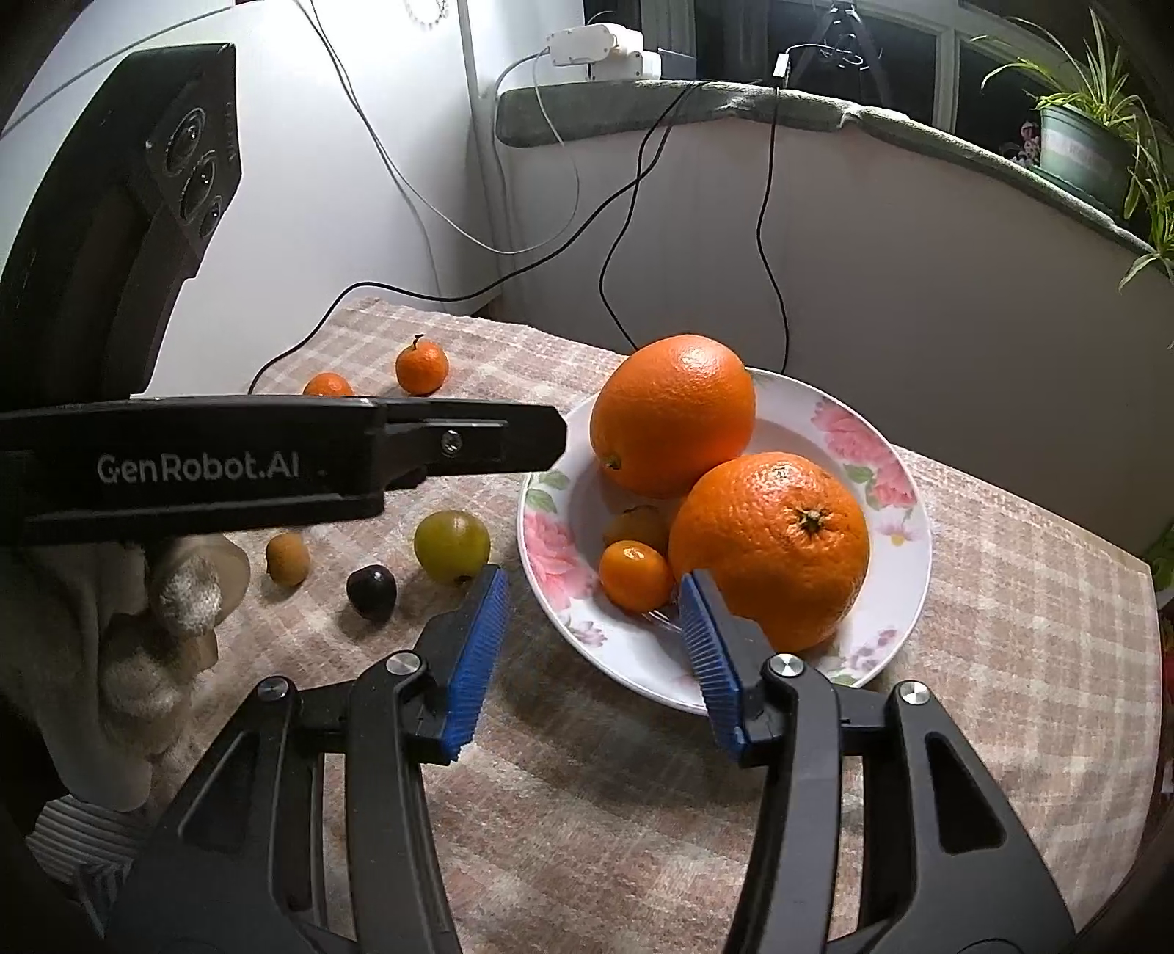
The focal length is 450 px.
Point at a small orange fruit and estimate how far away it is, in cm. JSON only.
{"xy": [633, 574], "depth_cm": 15.8}
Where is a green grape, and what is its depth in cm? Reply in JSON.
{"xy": [450, 541], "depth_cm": 18.0}
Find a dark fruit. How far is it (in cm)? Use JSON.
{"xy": [373, 588], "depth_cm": 17.6}
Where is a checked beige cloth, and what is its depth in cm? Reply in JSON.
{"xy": [593, 820], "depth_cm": 12.2}
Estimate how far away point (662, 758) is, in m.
0.14
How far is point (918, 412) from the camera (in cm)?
44.8
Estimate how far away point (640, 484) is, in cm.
17.8
